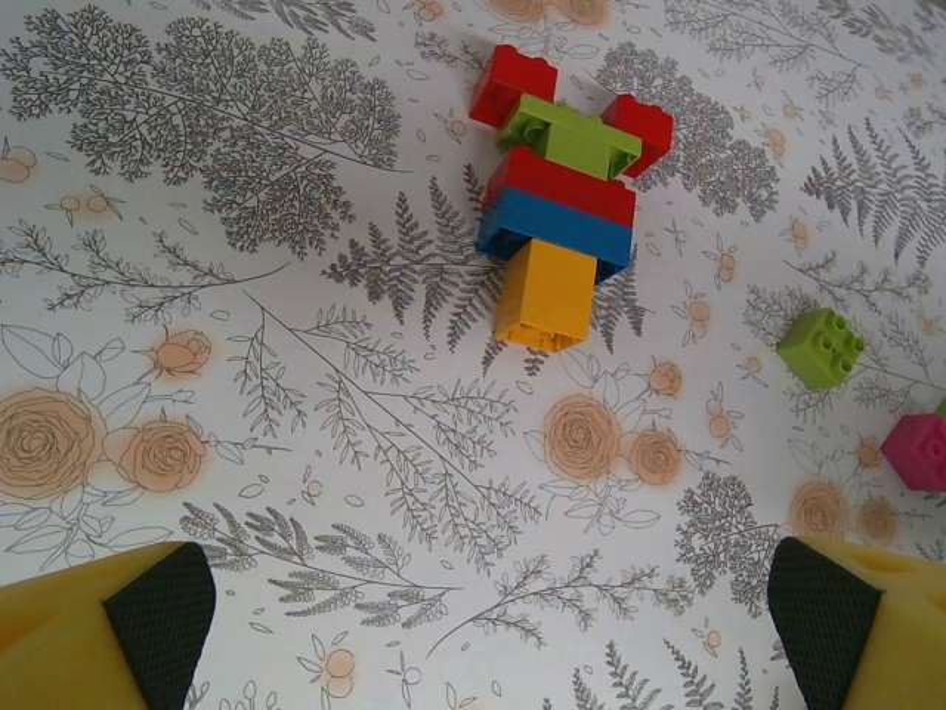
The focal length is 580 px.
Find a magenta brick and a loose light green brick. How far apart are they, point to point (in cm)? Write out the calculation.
Magenta brick: pixel (920, 451), depth: about 31.2 cm
Loose light green brick: pixel (822, 348), depth: about 29.8 cm
Offset across the image: about 8.4 cm
Depth offset = 31.2 - 29.8 = 1.4 cm
Distance = sqrt(offset across the image^2 + depth offset^2) = sqrt(8.4^2 + 1.4^2) = 8.5 cm
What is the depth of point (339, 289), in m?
0.247
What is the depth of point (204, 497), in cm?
21.7
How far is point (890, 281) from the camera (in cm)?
35.7
